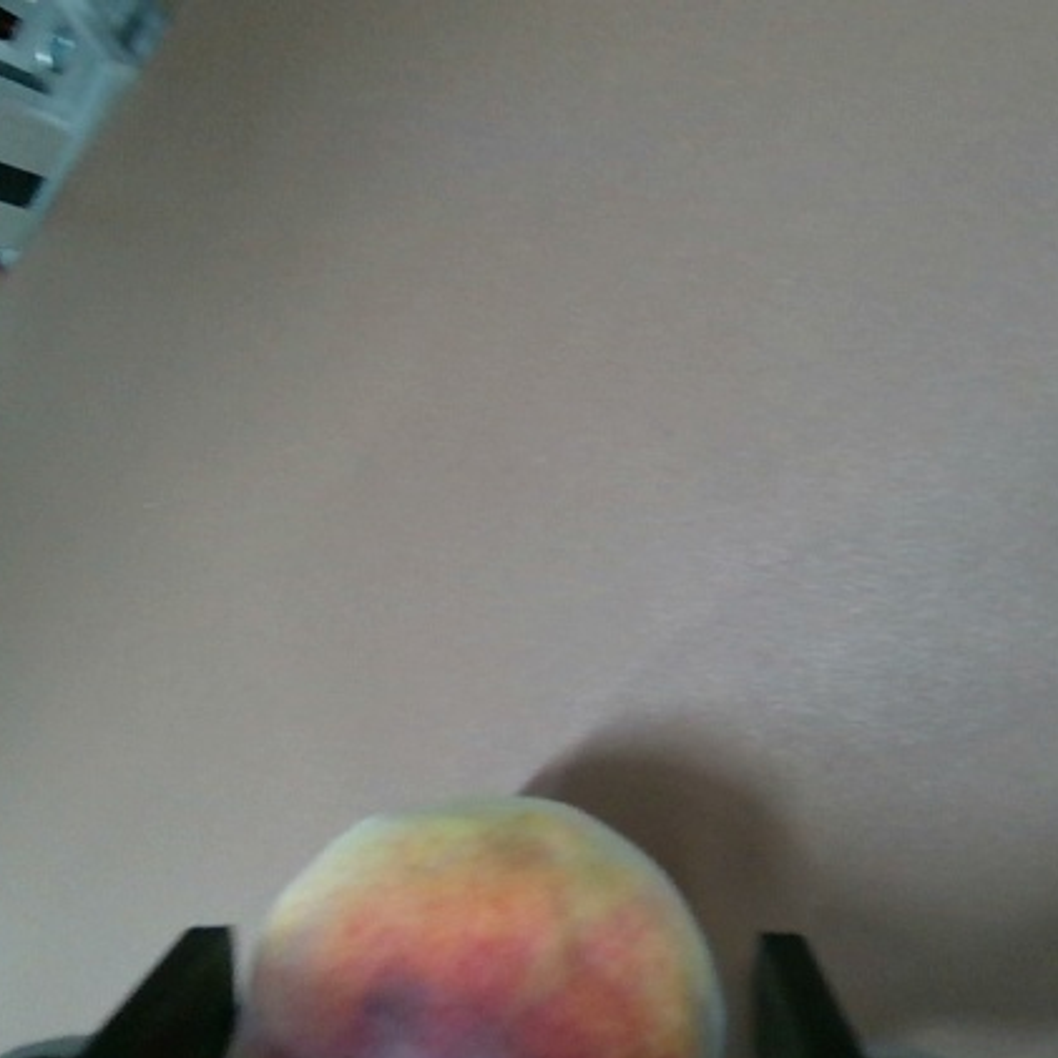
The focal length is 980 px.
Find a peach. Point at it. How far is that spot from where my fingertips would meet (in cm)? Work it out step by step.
Where the fingertips would meet: pixel (507, 961), depth ≈ 16.4 cm
Peach: pixel (483, 1003), depth ≈ 11.6 cm
Ahead = object depth - fingertip depth = 11.6 - 16.4 = -4.8 cm
Right of the fingertips ≈ 0.0 cm
Down from the fingertips ≈ -1.2 cm
Distance = √(ahead² + right² + down²) = √((-4.8)² + 0.0² + (-1.2)²) = 4.9 cm
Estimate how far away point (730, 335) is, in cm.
16.5
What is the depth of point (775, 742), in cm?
16.3
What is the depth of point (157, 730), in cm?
24.7
